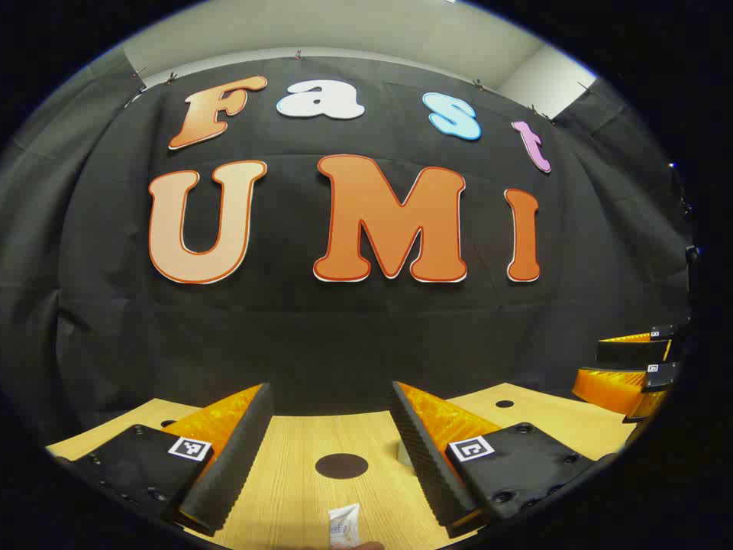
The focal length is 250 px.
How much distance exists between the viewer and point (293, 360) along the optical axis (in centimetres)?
49.5

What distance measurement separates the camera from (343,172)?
0.52m

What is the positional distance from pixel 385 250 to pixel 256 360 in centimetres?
40.1

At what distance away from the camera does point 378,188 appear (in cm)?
53.3

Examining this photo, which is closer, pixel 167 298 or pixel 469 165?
pixel 167 298

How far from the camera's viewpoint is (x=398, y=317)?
1.774 ft

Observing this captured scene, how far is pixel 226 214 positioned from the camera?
1.515 feet

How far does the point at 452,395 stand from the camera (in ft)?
1.83

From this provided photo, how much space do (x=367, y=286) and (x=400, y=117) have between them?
0.55 meters

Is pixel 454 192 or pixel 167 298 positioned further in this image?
pixel 454 192

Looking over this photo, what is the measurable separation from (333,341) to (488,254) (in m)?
0.46

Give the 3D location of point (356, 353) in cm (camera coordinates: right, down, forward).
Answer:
(-1.8, 19.8, 52.0)

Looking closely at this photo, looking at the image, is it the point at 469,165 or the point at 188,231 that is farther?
the point at 469,165

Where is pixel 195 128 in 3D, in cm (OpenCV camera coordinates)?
(-45.8, -48.2, 43.9)

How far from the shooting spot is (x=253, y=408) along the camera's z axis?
98 mm

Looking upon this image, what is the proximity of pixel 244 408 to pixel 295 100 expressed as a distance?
0.76 metres

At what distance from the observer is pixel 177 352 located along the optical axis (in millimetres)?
439
